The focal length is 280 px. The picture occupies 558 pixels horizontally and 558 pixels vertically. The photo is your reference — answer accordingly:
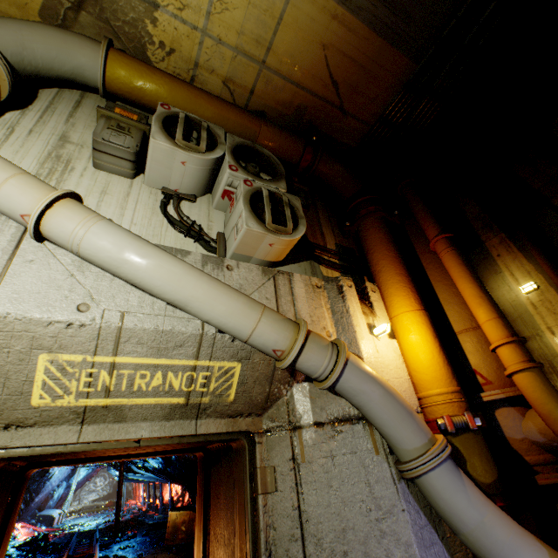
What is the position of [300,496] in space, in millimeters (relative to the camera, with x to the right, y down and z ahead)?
(182, 1853, 2377)

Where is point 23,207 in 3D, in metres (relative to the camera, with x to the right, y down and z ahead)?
(-1.81, -0.51, 1.98)

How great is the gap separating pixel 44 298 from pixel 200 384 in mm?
1334

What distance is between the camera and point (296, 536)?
2246 millimetres

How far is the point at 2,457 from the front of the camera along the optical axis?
6.25ft

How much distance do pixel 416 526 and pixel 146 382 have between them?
2412 mm

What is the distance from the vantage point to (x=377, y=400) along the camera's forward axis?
233 cm

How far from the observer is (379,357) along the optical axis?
9.85 ft

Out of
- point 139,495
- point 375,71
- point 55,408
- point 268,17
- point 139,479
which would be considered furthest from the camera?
point 139,495

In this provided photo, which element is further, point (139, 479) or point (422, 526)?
point (139, 479)

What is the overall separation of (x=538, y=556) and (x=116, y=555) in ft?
39.2

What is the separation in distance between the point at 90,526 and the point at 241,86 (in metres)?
23.8

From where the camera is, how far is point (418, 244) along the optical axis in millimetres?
4348

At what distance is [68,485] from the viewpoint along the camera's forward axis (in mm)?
20812

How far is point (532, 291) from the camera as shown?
13.1ft

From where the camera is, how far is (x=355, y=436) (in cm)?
254

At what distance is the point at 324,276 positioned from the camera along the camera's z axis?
397 cm

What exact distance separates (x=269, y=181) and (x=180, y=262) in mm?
1785

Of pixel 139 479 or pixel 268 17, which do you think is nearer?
pixel 268 17

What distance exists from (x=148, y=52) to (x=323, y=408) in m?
5.09

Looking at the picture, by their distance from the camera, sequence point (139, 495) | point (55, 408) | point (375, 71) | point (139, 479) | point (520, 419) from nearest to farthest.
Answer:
point (55, 408)
point (520, 419)
point (375, 71)
point (139, 479)
point (139, 495)

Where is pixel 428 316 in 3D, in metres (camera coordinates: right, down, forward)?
(1.83, 0.47, 3.42)

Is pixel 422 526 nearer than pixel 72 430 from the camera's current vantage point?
No
